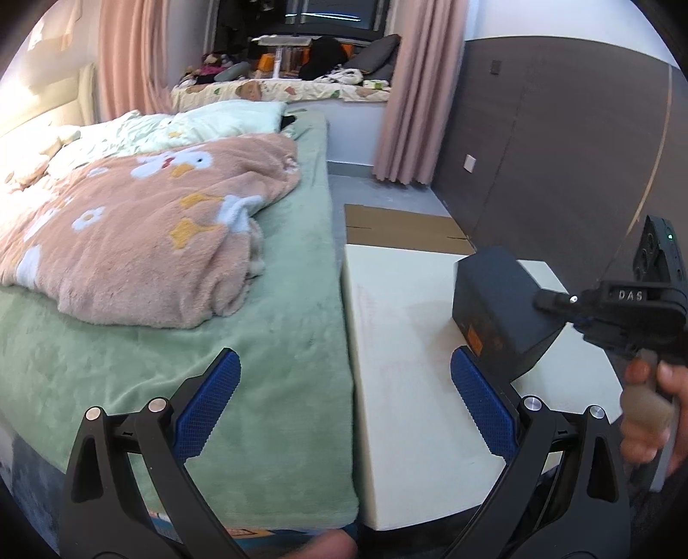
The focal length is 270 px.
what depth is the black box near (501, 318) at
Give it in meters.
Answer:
0.190 m
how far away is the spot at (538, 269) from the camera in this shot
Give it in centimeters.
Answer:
43.0 cm
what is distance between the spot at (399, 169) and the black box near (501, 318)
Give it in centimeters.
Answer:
166.2 cm
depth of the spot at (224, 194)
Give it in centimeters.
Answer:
33.7 cm
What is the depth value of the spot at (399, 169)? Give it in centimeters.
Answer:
165.3 cm
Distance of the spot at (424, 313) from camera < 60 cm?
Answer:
Yes
